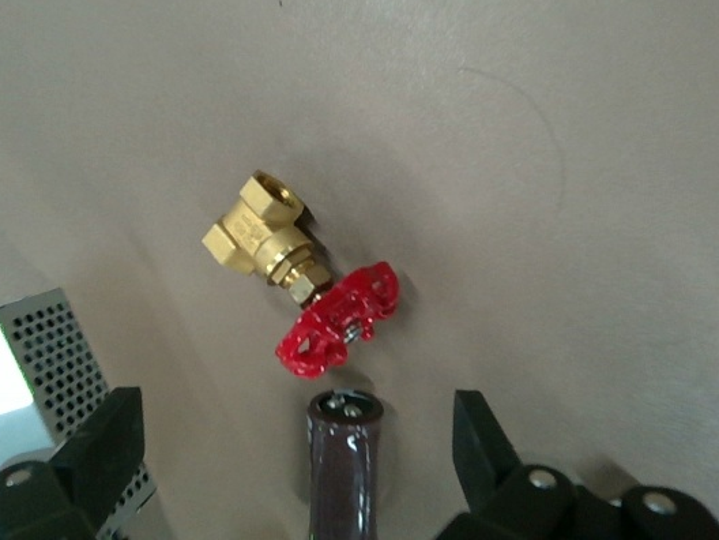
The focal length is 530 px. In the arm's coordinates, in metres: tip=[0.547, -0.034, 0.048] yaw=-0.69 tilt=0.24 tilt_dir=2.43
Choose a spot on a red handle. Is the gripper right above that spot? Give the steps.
Red handle: pixel (324, 329)
Where the gripper would land: (319, 386)
Offset right in the image ≈ 0.007 m
Offset up in the image ≈ 0.026 m
Image right, in the arm's axes = (cos(yaw), sin(yaw)) = (cos(-0.69), sin(-0.69)) = (0.771, -0.637)
Image up, in the arm's axes = (-sin(yaw), cos(yaw)) = (0.637, 0.771)
Move = offset right × image right + offset up × image up = 0.007 × (0.771, -0.637) + 0.026 × (0.637, 0.771) = (0.022, 0.016) m
New position = tip + move = (0.547, -0.034) + (0.022, 0.016) = (0.569, -0.018) m
Distance to move = √(0.022² + 0.016²) = 0.027 m
Lined up (within 0.02 m)? 0.027 ≥ 0.02, so no
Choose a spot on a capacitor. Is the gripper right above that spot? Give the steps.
Capacitor: pixel (343, 465)
Where the gripper would land: (319, 386)
Offset right in the image ≈ 0.006 m
Offset up in the image ≈ -0.035 m
Image right, in the arm's axes = (cos(yaw), sin(yaw)) = (cos(-0.69), sin(-0.69)) = (0.771, -0.637)
Image up, in the arm's axes = (-sin(yaw), cos(yaw)) = (0.637, 0.771)
Move = offset right × image right + offset up × image up = 0.006 × (0.771, -0.637) + (-0.035) × (0.637, 0.771) = (-0.018, -0.031) m
New position = tip + move = (0.547, -0.034) + (-0.018, -0.031) = (0.529, -0.065) m
Distance to move = √((-0.018)² + (-0.031)²) = 0.036 m
Lined up (within 0.02 m)? 0.036 ≥ 0.02, so no
